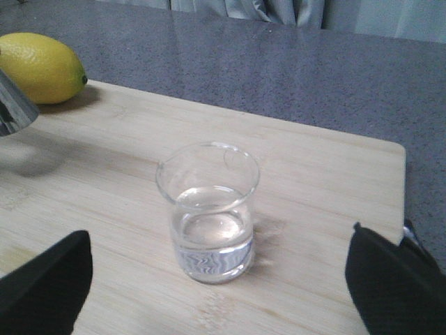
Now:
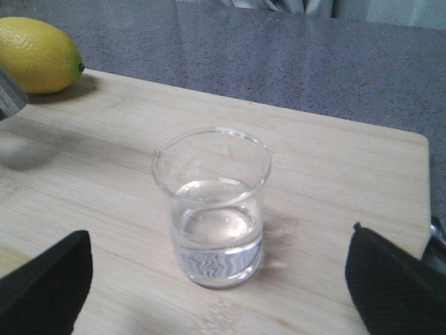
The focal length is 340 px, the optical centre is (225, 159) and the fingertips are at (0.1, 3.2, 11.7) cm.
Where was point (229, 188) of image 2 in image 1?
[224, 195]
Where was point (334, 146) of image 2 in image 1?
[319, 155]
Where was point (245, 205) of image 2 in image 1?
[238, 210]
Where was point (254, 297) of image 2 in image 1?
[245, 291]
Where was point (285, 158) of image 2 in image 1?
[274, 166]
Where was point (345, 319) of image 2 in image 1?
[326, 310]
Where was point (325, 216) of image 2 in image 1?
[309, 219]
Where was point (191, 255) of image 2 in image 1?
[190, 254]
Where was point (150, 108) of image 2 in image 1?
[150, 118]
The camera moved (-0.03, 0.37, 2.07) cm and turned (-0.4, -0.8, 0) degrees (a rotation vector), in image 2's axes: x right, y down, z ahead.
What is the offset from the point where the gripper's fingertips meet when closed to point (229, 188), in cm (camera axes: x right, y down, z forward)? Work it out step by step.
Match in image 1: (224, 195)
Lens distortion: small
Without the rotation = (224, 195) rotated by (0.4, 0.8, 0) degrees = (229, 193)
Parallax in y = 193 - 188 = 5 px, too small to triangulate
Estimated depth ≈ 17.6 cm
Right of the camera = (x - centre x) · depth / focal length = (229 - 225) · 17.6 / 340 = 0.2 cm
Down from the camera = (y - centre y) · depth / focal length = (188 - 159) · 17.6 / 340 = 1.5 cm
Offset = (right, down, depth) - fingertips = (0.2, 1.5, 17.6) - (0.1, 3.2, 11.7) = (0.1, -1.7, 5.9) cm
Would the fingertips close on that exact spot? no
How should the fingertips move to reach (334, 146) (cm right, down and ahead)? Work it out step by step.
Match in image 1: (319, 155)
Lens distortion: small, but the point shifts too little to triangulate reliably
Estimated depth ≈ 24.3 cm
Right of the camera = (x - centre x) · depth / focal length = (334 - 225) · 24.3 / 340 = 7.8 cm
Down from the camera = (y - centre y) · depth / focal length = (146 - 159) · 24.3 / 340 = -0.9 cm
Offset = (right, down, depth) - fingertips = (7.8, -0.9, 24.3) - (0.1, 3.2, 11.7) = (7.7, -4.1, 12.6) cm
Would the fingertips close on that exact spot? no
